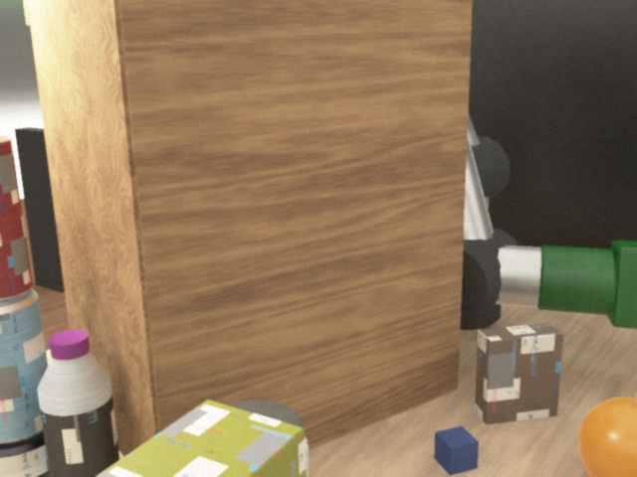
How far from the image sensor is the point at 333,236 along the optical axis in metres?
0.60

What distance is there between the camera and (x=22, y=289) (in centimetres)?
58.1

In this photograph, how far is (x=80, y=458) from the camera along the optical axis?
0.56 meters

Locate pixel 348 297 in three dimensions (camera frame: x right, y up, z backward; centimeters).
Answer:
(2.7, -5.3, -62.6)

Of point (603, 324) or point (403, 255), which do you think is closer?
point (403, 255)

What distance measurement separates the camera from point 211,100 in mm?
510

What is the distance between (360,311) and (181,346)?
17.4 cm

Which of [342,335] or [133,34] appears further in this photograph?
[342,335]

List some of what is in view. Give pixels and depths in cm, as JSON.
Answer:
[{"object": "cube", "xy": [456, 450], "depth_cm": 59.2}, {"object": "bottle", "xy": [77, 409], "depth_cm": 55.2}]

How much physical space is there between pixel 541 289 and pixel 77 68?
49.6 centimetres

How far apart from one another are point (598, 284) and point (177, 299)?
43.5 centimetres

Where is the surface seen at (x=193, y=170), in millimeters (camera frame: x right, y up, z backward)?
(-91, 50, -513)

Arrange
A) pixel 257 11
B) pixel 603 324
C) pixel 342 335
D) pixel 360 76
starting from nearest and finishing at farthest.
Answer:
pixel 257 11 < pixel 360 76 < pixel 342 335 < pixel 603 324

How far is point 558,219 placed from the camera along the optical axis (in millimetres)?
1133

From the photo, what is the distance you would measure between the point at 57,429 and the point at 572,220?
851 millimetres

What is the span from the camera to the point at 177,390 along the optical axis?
546 millimetres

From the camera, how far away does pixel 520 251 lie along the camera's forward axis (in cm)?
75.5

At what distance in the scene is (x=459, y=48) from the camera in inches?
25.08
